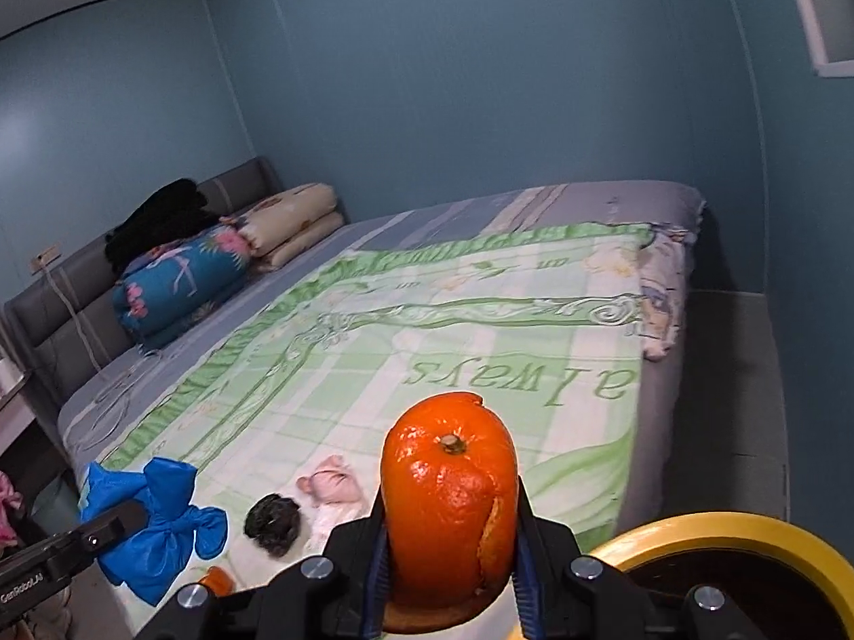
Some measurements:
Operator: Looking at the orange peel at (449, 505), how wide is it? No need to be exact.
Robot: About 32 mm.
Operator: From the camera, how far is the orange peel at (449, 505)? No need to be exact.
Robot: About 92 mm.
